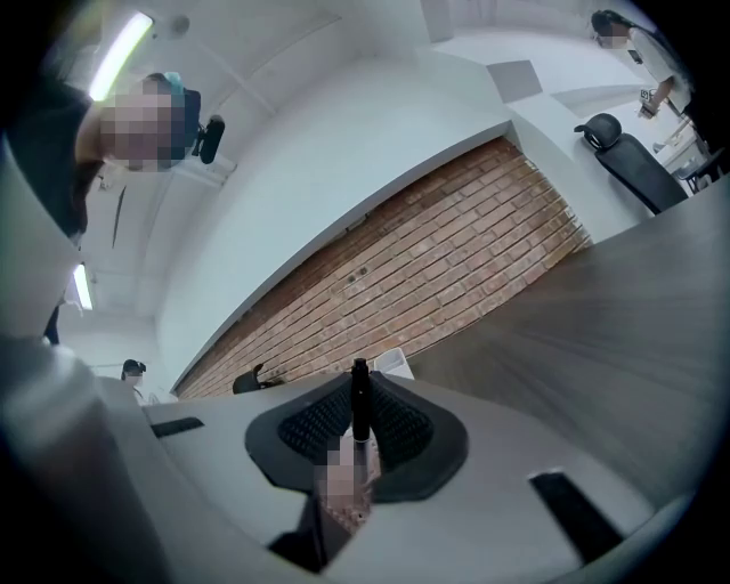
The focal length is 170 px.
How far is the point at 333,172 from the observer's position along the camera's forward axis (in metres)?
0.79

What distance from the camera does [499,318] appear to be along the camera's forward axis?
1.572 feet

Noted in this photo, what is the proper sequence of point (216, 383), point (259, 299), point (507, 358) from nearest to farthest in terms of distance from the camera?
1. point (507, 358)
2. point (259, 299)
3. point (216, 383)

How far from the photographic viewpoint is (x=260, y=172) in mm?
1054

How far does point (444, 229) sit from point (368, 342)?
2.042 feet

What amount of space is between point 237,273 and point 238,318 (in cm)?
40.2

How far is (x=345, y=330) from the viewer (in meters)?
0.83

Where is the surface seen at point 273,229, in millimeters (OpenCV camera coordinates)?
(-539, -344, 906)

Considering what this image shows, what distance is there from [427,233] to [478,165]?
47.2 cm

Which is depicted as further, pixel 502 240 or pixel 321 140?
pixel 321 140

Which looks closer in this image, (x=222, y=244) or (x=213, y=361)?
(x=222, y=244)

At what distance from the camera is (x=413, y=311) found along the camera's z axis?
727mm

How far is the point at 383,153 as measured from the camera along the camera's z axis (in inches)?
27.53

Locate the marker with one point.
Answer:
[359,398]

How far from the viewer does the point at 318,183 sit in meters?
0.82

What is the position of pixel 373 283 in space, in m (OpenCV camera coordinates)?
(0.037, -0.025, 0.806)

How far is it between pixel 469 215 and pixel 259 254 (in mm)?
1144

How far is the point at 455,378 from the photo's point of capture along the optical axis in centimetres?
31.9
